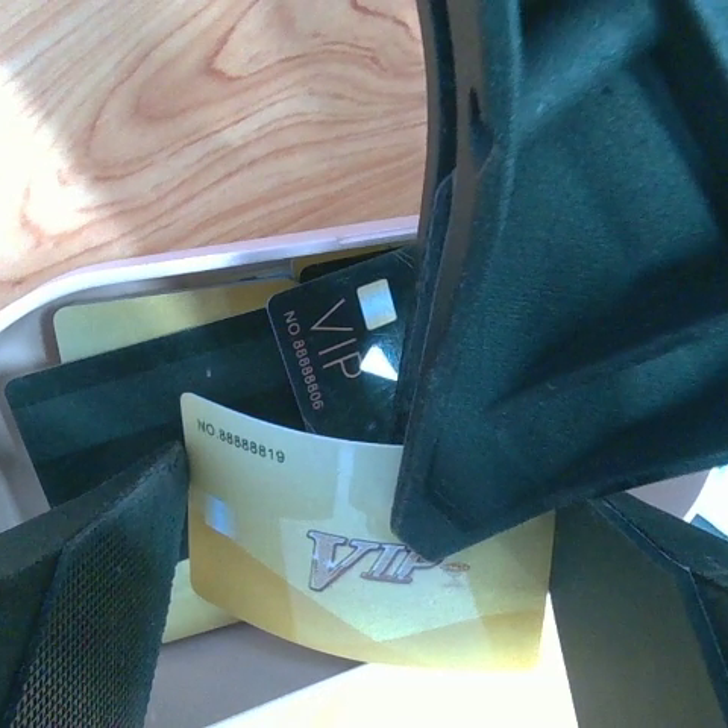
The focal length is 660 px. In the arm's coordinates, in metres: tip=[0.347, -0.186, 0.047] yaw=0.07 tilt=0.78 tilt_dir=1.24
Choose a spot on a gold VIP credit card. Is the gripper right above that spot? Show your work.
Gold VIP credit card: at (305, 567)
Where the gripper would land: (369, 452)
Offset right in the picture ≈ -0.019 m
Offset up in the picture ≈ -0.019 m
Picture right, in the arm's axes = (cos(yaw), sin(yaw)) = (cos(0.07), sin(0.07)) = (0.998, 0.070)
Picture up, in the arm's axes = (-sin(yaw), cos(yaw)) = (-0.070, 0.998)
Move = offset right × picture right + offset up × picture up = -0.019 × (0.998, 0.070) + (-0.019) × (-0.070, 0.998) = (-0.018, -0.020) m
Goal = tip + move = (0.347, -0.186) + (-0.018, -0.020) = (0.329, -0.206) m
Distance to move = √((-0.018)² + (-0.020)²) = 0.027 m
Lined up (within 0.02 m)? 0.027 ≥ 0.02, so no
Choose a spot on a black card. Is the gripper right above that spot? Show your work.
Black card: at (340, 314)
Where the gripper would land: (369, 452)
Offset right in the picture ≈ -0.003 m
Offset up in the picture ≈ 0.030 m
Picture right, in the arm's axes = (cos(yaw), sin(yaw)) = (cos(0.07), sin(0.07)) = (0.998, 0.070)
Picture up, in the arm's axes = (-sin(yaw), cos(yaw)) = (-0.070, 0.998)
Move = offset right × picture right + offset up × picture up = -0.003 × (0.998, 0.070) + 0.030 × (-0.070, 0.998) = (-0.005, 0.030) m
Goal = tip + move = (0.347, -0.186) + (-0.005, 0.030) = (0.342, -0.156) m
Distance to move = √((-0.005)² + 0.030²) = 0.030 m
Lined up (within 0.02 m)? 0.030 ≥ 0.02, so no
